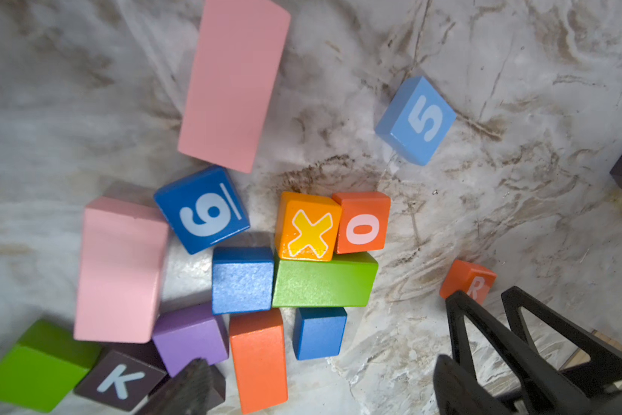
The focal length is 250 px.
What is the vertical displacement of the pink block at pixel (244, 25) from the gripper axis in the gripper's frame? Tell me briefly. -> Estimate: 10.7 cm up.
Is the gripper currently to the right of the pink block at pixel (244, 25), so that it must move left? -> Yes.
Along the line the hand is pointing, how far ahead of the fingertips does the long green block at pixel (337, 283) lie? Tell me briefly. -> Roughly 5.2 cm ahead of the tips.
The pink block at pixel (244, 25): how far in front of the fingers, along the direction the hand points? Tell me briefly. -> Roughly 5.1 cm ahead of the tips.
